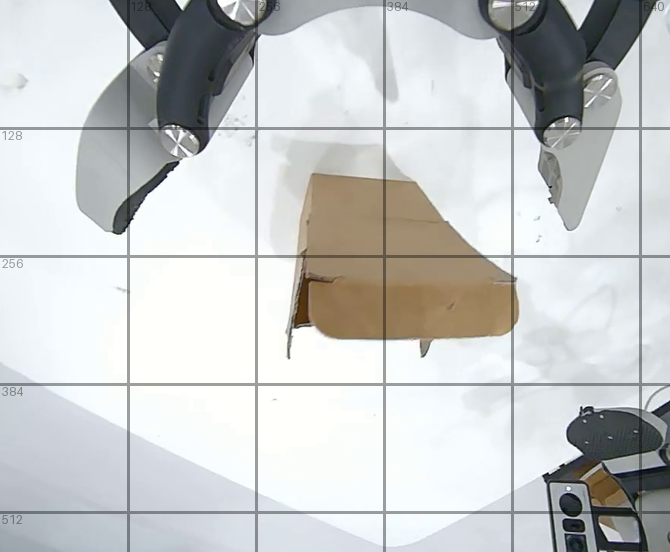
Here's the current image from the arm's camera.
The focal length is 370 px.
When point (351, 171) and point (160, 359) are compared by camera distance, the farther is point (160, 359).
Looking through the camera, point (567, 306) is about 35.5 centimeters away.
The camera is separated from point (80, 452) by 139.8 centimeters.
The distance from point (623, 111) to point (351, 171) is 20.7 centimeters.
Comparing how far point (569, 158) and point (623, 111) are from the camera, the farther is point (623, 111).
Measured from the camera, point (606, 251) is 32.4 centimeters away.
